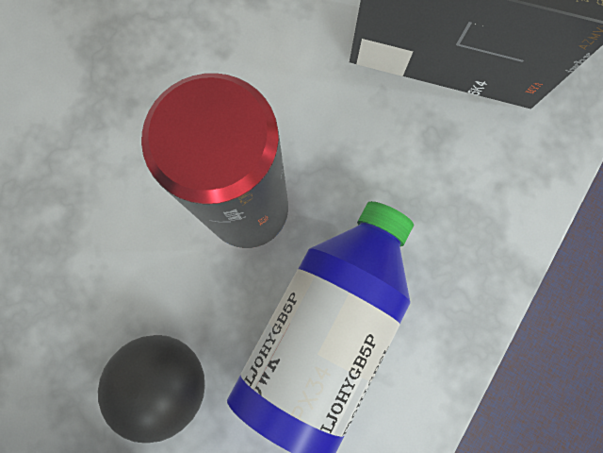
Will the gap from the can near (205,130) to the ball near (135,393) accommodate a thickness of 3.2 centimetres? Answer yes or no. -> Yes
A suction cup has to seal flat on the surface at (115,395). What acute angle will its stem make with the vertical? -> ~23°
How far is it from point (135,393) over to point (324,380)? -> ~9.5 centimetres
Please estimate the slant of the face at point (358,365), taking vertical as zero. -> ~54°
